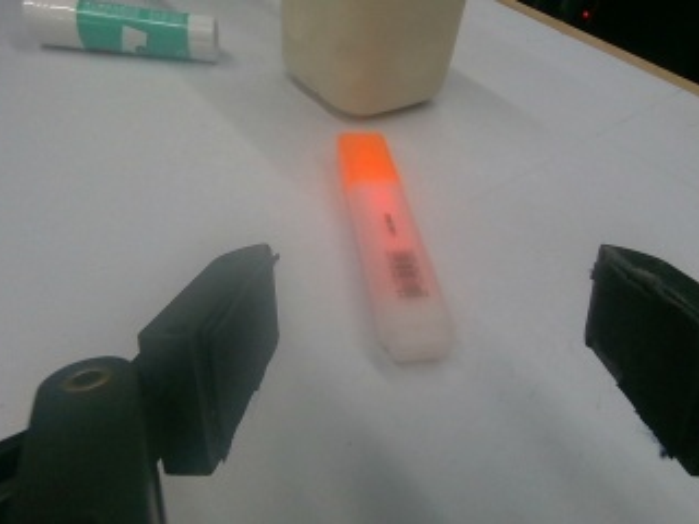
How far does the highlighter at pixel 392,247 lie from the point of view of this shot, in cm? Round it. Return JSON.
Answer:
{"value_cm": 17}
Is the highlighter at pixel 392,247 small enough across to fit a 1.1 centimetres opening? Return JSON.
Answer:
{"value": false}
